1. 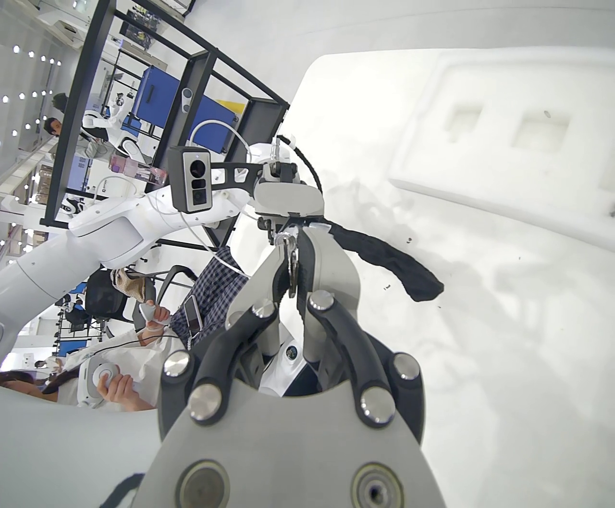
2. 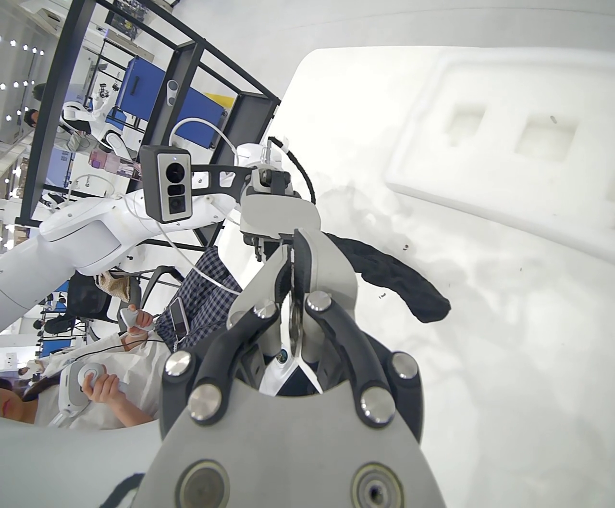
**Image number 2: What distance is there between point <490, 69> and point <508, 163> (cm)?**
Approx. 13.0 centimeters.

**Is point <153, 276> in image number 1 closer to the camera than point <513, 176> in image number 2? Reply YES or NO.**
NO.

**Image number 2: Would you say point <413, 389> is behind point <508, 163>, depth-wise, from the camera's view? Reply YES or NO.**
NO.

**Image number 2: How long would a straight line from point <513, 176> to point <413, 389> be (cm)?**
Approx. 30.5 centimeters.

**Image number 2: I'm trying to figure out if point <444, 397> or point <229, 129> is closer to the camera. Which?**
Point <444, 397>.

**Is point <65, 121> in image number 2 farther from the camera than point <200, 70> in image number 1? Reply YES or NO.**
YES.

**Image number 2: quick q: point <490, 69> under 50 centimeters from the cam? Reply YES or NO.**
YES.

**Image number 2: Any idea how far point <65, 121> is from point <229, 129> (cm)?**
Approx. 217.2 centimeters.

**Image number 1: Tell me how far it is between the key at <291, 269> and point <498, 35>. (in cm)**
Approx. 135.0 centimeters.

